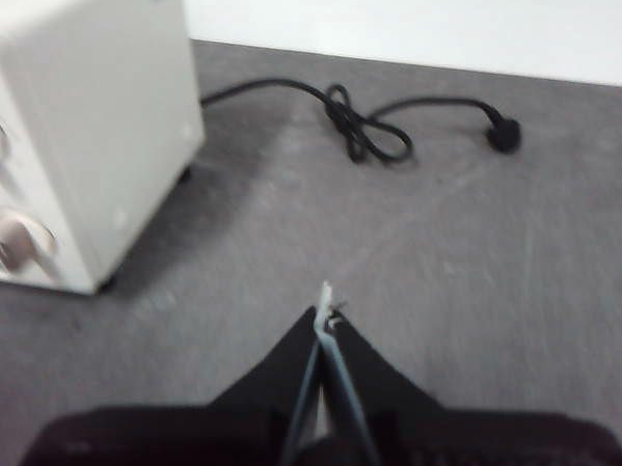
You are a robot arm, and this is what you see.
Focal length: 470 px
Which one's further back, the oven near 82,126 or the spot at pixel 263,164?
The spot at pixel 263,164
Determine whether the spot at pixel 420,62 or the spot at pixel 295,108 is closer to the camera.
The spot at pixel 295,108
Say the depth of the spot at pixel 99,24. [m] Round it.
~0.27m
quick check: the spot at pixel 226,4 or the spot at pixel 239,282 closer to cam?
The spot at pixel 239,282
